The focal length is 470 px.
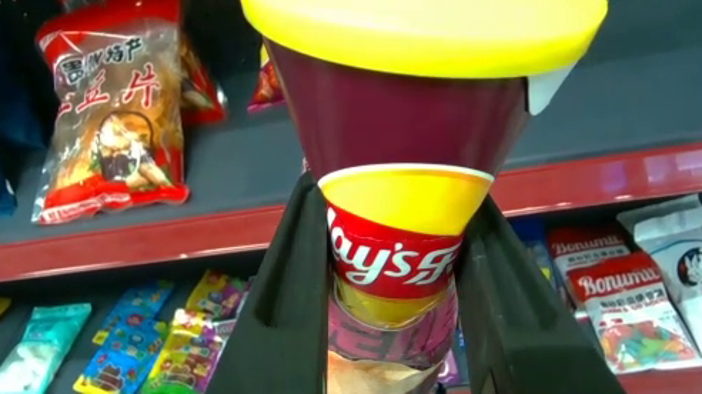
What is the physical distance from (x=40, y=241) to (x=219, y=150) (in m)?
0.21

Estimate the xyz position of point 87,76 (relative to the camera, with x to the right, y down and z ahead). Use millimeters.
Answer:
(-294, -135, 520)

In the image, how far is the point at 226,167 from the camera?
49.2 cm

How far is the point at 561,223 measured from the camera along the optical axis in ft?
2.75

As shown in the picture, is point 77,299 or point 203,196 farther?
point 77,299

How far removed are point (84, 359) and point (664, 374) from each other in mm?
974

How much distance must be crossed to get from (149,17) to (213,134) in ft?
0.48

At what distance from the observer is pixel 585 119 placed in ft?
1.34

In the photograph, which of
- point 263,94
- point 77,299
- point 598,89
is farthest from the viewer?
point 77,299

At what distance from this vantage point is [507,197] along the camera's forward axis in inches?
15.35

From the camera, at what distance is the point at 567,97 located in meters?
0.44

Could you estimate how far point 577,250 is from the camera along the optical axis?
769 mm

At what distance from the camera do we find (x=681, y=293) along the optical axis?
26.18 inches

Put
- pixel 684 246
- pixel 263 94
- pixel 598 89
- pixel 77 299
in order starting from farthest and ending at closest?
pixel 77 299
pixel 684 246
pixel 263 94
pixel 598 89

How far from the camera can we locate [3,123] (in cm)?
63.2

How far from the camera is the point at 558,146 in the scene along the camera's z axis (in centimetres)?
38.9

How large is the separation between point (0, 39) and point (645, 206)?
1.02 metres

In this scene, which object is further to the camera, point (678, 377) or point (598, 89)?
point (678, 377)

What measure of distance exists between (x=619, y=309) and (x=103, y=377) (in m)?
0.85

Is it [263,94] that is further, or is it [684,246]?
[684,246]

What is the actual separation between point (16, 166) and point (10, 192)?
0.06 meters

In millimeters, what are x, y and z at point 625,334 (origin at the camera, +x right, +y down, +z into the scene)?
(397, 199, 652)

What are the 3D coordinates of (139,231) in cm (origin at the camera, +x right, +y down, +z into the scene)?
(-20.8, 3.5, 45.6)
